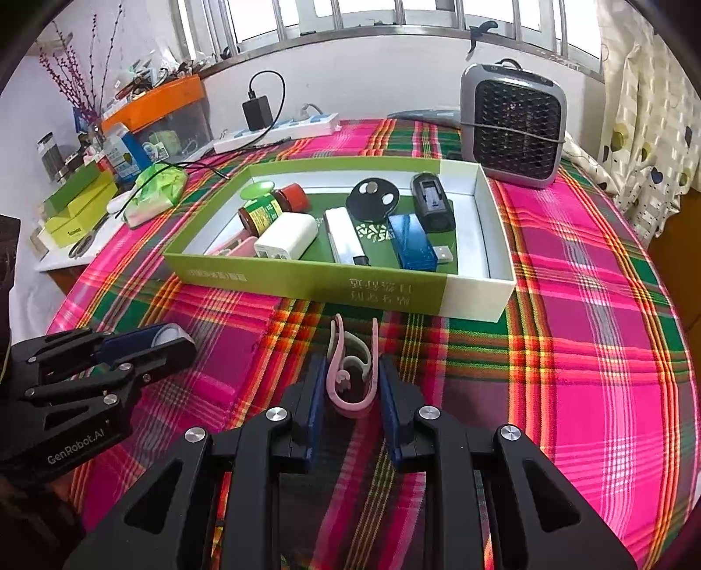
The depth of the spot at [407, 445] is 6.9 cm.
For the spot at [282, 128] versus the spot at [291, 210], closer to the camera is the spot at [291, 210].
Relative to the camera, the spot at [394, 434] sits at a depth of 7.2 cm.
